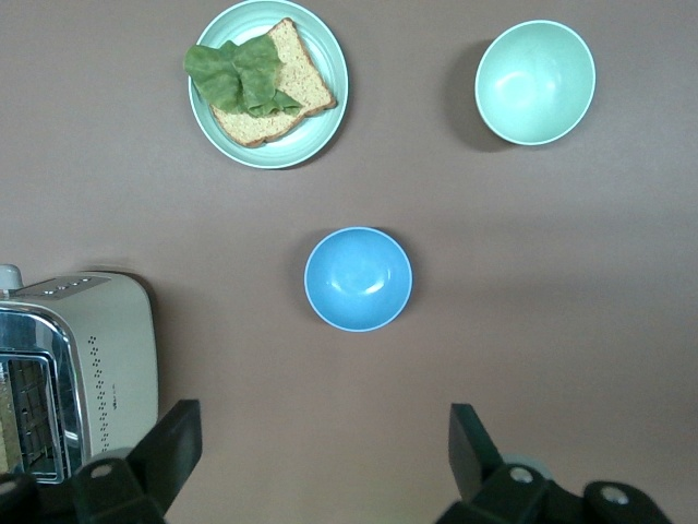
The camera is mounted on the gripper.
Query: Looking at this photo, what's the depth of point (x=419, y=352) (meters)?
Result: Approx. 0.602 m.
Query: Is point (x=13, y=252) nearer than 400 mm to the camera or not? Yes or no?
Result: No.
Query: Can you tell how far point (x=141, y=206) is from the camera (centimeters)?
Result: Approx. 58.1 cm.
